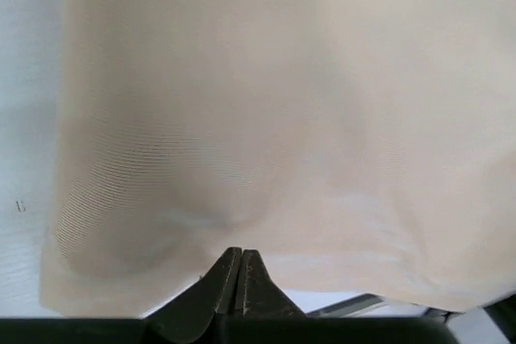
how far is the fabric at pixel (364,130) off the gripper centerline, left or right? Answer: Right: 5 cm
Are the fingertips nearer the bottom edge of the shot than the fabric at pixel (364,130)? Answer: Yes
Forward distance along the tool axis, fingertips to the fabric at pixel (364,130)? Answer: 6 cm
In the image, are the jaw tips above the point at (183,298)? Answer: Yes
